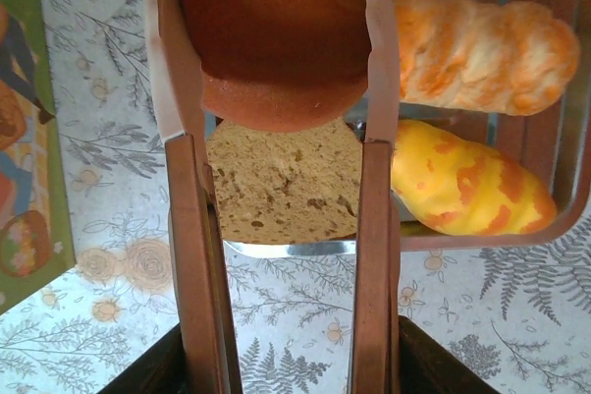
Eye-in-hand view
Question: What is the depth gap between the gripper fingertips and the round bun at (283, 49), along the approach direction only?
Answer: 60 millimetres.

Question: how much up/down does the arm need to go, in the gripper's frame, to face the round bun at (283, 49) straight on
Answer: Up 62 millimetres.

